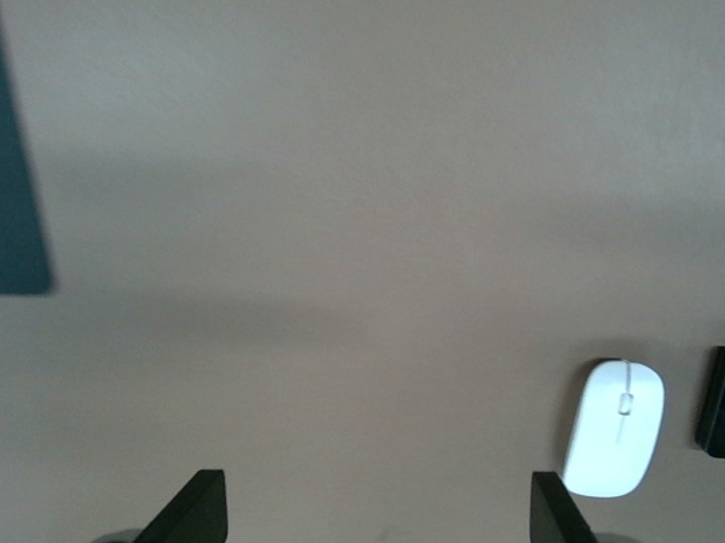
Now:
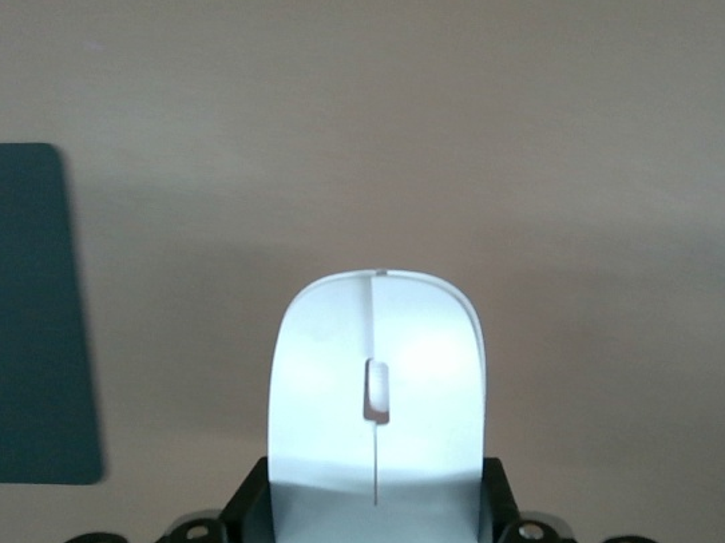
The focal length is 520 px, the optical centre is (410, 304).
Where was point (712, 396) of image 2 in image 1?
[582, 204]
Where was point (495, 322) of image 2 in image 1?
[387, 136]
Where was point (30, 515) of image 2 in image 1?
out of view
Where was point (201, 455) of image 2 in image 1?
[136, 266]
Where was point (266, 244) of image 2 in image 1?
[180, 63]
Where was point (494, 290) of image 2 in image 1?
[385, 105]
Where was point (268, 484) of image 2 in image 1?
on the gripper
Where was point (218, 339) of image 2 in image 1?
[144, 156]
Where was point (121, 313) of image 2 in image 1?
[54, 133]
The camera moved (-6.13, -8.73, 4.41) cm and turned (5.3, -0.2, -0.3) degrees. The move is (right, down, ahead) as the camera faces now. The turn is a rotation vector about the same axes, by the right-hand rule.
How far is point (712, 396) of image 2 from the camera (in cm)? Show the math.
Match in image 1: (582, 204)
Lens distortion: small
Corrected for the turn = (582, 204) rotated by (-5.3, 0.2, 0.3) degrees = (582, 254)
Parallax in y = 254 − 396 = -142 px
Pixels from centre = 254 − 304 = -50 px
Depth = (focal length × move down − pixels from centre × move ahead) / parallax = (520 × (-8.73) − (-50) × 4.41) / (-142) = (-4539.6 − (-220.5)) / (-142) = -4319.1 / (-142) = 30.4 cm
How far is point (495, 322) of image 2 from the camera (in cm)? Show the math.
Match in image 1: (387, 136)
Lens distortion: small
Corrected for the turn = (387, 136) rotated by (-5.3, 0.2, 0.3) degrees = (390, 188)
Parallax in y = 188 − 322 = -134 px
Pixels from centre = 188 − 304 = -116 px
Depth = (focal length × move down − pixels from centre × move ahead) / parallax = (520 × (-8.73) − (-116) × 4.41) / (-134) = (-4539.6 − (-511.56)) / (-134) = -4028.04 / (-134) = 30.1 cm
